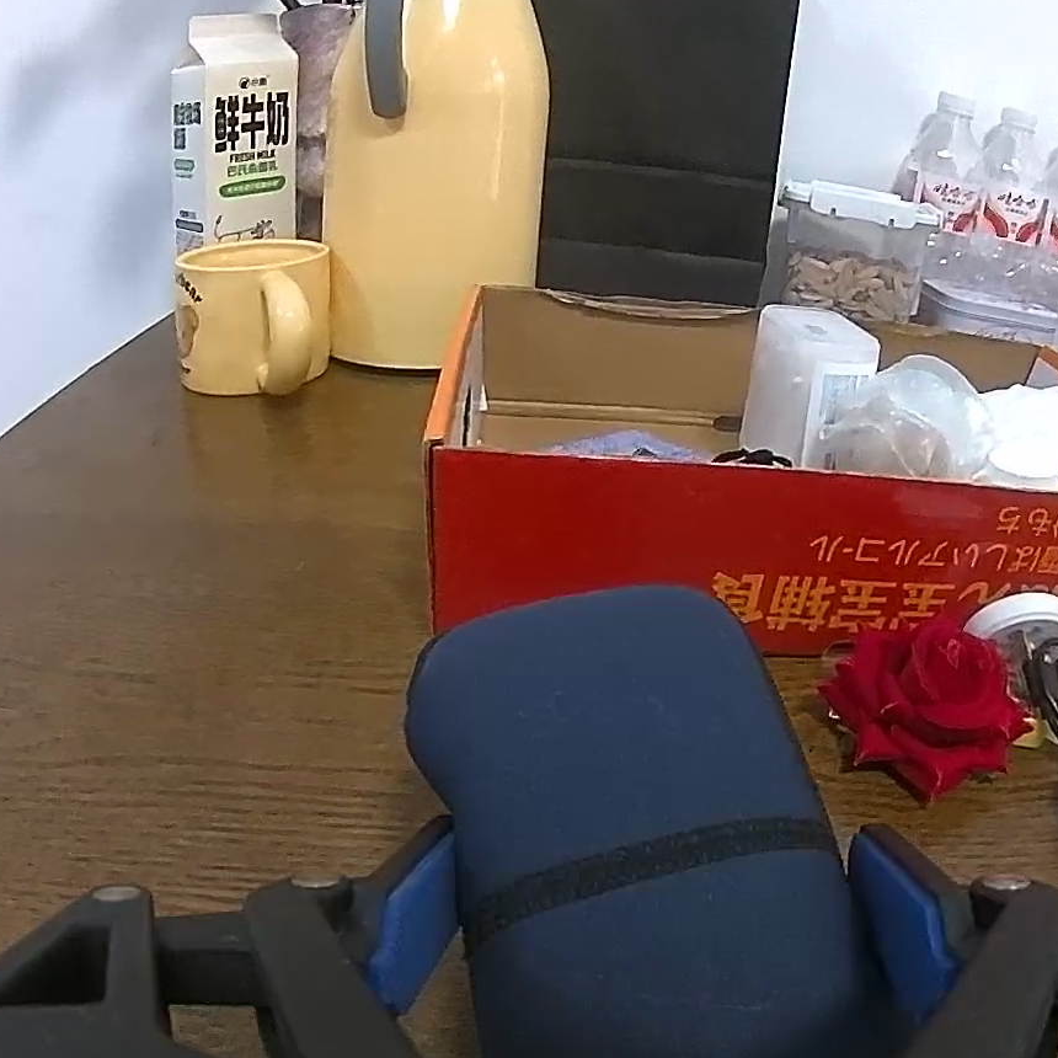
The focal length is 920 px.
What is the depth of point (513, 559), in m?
0.280
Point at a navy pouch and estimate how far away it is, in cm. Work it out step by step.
Pixel: (621, 775)
Edge pixels: (456, 898), (824, 812)
Span in the image = √((824 - 456)² + (898 - 812)²) = 378 px
Real span ≈ 6.1 cm
Depth = focal length · real span / span in the image = 920 · 6.1 / 378 = 14.8 cm
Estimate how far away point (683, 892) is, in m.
0.131
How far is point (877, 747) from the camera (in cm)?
26.2
